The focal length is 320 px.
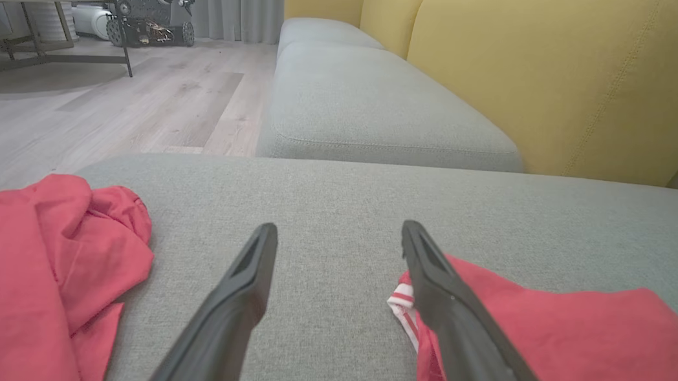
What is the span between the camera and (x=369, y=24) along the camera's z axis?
7.433 ft

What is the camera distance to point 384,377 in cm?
18.8

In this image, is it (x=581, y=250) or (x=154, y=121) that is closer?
(x=581, y=250)

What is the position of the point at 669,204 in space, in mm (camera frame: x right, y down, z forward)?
(485, 20, 443)

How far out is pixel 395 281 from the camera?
250 millimetres

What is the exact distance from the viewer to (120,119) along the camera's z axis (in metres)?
1.362

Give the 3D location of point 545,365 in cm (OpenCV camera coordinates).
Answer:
(11.0, 9.3, 16.1)

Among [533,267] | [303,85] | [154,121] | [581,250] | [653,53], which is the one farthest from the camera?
[154,121]

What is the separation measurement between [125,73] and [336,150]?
2.013 m

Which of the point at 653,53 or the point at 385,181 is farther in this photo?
the point at 653,53

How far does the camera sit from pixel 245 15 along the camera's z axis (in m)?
3.258

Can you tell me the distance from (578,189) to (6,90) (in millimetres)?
2332

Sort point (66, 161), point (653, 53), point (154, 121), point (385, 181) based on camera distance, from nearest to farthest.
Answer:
point (385, 181) < point (653, 53) < point (66, 161) < point (154, 121)

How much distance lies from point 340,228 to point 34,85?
7.073ft

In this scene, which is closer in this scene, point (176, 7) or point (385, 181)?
point (385, 181)

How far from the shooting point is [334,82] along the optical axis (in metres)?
0.813

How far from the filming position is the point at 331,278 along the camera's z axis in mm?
247

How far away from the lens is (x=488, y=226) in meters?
0.325

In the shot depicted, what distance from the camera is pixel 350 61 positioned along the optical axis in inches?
42.72

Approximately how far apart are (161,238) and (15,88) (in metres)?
2.043

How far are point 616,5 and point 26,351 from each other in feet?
2.908

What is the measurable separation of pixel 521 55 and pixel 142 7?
303.7 cm

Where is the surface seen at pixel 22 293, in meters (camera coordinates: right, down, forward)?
(-0.181, 0.059, 0.169)
